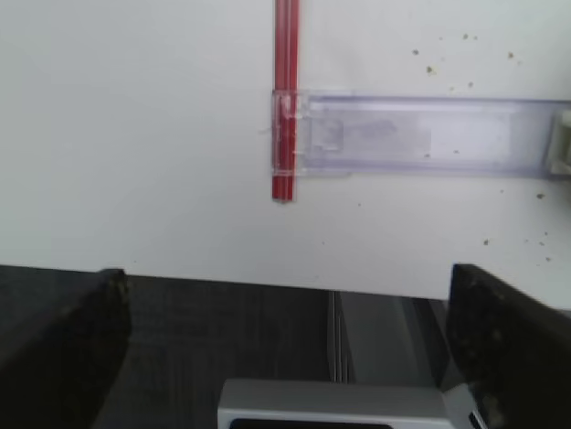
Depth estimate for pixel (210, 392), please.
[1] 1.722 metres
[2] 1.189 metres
2
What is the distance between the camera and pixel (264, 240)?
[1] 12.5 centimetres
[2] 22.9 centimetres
2
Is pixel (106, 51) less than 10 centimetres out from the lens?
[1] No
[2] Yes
1
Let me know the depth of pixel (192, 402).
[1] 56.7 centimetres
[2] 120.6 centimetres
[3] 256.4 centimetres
2
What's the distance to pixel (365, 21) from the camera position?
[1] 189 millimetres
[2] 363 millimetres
1
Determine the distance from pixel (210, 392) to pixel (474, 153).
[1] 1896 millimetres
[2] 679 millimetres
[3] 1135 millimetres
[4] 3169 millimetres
3
